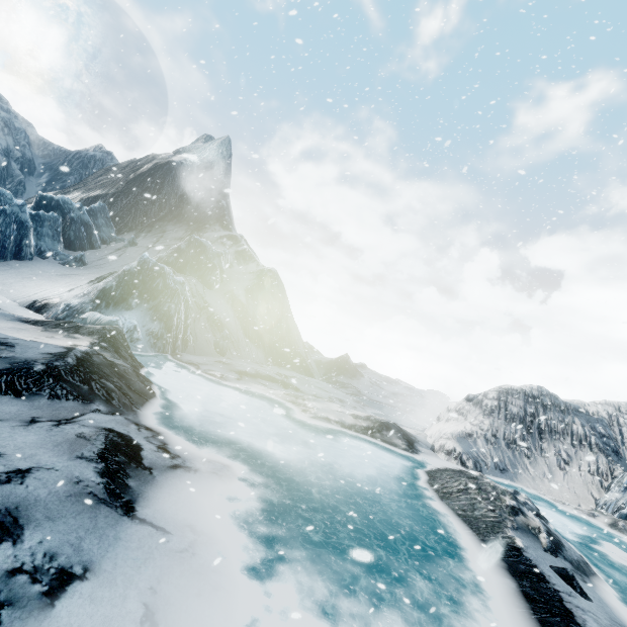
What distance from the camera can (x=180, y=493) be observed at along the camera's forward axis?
569cm

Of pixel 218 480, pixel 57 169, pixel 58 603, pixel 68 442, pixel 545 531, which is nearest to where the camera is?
pixel 58 603

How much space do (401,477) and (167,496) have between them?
8364 millimetres

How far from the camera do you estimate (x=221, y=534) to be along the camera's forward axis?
199 inches

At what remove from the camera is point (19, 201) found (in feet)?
87.0

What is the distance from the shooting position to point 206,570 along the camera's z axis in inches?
164

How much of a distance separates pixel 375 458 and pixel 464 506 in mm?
4115

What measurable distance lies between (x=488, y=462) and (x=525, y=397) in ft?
19.6

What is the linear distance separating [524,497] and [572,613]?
274 inches

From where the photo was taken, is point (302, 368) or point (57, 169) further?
point (57, 169)

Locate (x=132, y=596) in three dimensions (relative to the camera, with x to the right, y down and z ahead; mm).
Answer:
(-1943, 3039, 3448)

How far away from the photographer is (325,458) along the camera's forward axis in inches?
426

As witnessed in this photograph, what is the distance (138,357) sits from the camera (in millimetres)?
17568

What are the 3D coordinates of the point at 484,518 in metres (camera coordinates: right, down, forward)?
(4.48, 5.36, 8.45)

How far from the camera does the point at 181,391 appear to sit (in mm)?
13657

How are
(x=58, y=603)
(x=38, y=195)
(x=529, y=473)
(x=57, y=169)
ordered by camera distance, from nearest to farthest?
(x=58, y=603) < (x=529, y=473) < (x=38, y=195) < (x=57, y=169)

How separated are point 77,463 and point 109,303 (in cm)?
1825

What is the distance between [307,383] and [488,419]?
1351 cm

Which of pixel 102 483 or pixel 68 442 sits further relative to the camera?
pixel 68 442

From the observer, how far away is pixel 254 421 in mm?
12781

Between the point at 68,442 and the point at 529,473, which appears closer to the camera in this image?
the point at 68,442

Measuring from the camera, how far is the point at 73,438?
5.66m

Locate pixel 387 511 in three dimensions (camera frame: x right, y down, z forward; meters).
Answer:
(1.90, 5.08, 8.28)
